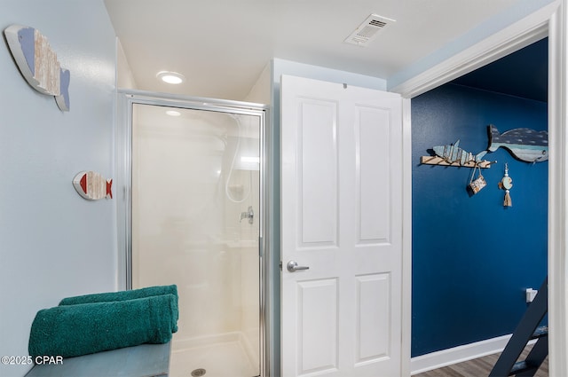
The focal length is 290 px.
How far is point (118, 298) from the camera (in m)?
0.97
